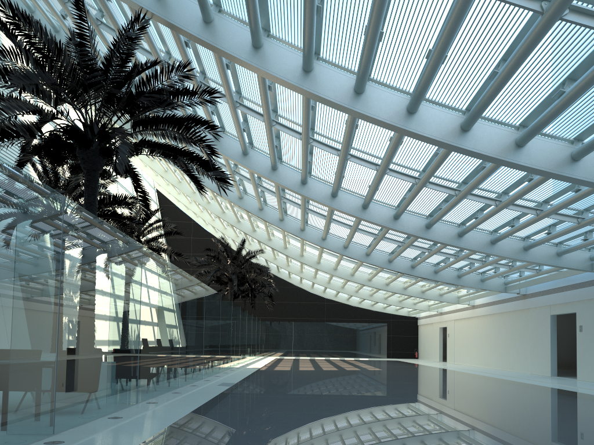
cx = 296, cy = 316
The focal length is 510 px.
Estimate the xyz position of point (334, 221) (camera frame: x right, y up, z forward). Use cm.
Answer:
(134, 336, 1781)

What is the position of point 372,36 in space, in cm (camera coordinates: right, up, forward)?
(104, 387, 698)

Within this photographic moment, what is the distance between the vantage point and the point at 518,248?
47.8 ft

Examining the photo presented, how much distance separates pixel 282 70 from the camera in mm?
8612

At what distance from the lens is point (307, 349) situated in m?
37.9

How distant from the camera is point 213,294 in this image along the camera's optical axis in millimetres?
15534

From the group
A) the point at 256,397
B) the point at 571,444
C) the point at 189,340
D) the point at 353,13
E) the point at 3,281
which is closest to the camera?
the point at 3,281

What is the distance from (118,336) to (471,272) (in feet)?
49.1

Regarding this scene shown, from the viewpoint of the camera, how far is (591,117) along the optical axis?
7.82 m

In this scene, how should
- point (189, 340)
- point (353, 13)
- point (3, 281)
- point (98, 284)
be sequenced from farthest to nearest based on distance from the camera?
point (189, 340) → point (353, 13) → point (98, 284) → point (3, 281)

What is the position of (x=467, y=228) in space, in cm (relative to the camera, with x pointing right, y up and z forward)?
(464, 241, 1374)

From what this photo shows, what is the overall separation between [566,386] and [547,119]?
9148 mm

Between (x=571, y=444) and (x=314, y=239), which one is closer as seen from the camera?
(x=571, y=444)

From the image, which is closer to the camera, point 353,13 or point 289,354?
point 353,13

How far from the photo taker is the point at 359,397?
10498 mm

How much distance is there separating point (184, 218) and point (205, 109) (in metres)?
27.8

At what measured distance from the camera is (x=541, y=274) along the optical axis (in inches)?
691

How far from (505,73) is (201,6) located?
494cm

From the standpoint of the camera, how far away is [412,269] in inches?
813

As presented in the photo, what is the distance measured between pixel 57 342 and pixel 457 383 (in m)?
12.1

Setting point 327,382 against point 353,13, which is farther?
point 327,382

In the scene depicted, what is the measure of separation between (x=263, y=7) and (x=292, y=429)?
21.8 ft

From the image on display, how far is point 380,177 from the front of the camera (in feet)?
38.9
